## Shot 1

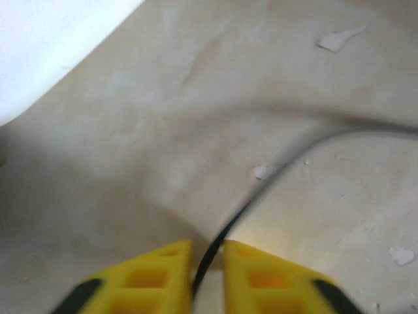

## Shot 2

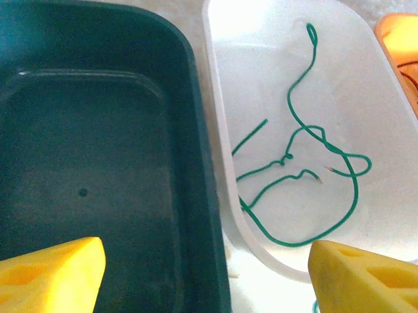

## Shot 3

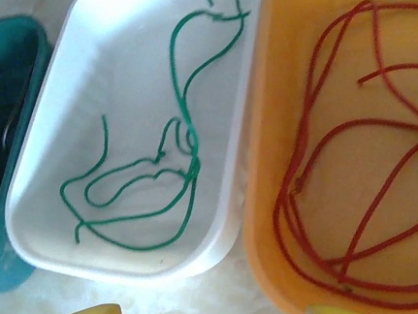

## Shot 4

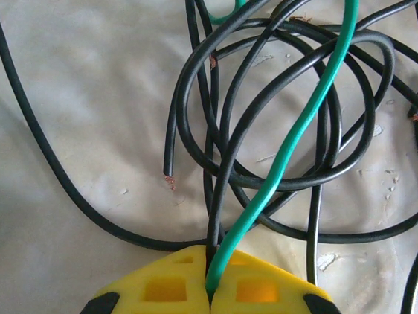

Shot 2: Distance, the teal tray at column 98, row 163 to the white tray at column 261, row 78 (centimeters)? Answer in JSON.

{"estimate_cm": 18}

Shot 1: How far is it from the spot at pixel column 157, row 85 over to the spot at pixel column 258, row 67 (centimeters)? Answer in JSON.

{"estimate_cm": 4}

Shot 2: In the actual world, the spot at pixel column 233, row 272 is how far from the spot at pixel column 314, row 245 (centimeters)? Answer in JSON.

{"estimate_cm": 11}

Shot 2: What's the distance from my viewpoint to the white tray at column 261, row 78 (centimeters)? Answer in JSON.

{"estimate_cm": 27}

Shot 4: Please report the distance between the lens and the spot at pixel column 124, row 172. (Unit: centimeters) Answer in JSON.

{"estimate_cm": 10}

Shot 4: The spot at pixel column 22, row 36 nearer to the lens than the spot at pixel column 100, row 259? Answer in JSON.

{"estimate": false}

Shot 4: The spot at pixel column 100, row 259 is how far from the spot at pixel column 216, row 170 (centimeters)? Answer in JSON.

{"estimate_cm": 5}

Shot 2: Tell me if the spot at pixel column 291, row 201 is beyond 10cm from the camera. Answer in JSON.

{"estimate": true}

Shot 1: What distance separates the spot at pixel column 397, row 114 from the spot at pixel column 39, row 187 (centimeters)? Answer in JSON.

{"estimate_cm": 14}

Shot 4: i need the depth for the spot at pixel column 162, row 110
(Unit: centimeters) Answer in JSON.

{"estimate_cm": 11}

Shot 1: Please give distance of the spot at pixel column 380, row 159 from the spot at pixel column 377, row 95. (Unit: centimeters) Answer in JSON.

{"estimate_cm": 2}

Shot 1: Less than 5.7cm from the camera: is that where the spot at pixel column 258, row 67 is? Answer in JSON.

{"estimate": false}

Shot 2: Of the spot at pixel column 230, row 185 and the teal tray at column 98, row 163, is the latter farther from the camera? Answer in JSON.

{"estimate": true}

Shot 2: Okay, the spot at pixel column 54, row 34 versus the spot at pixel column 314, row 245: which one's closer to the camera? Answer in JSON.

{"estimate": "spot at pixel column 314, row 245"}

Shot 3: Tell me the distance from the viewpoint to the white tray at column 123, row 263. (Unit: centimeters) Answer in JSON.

{"estimate_cm": 28}

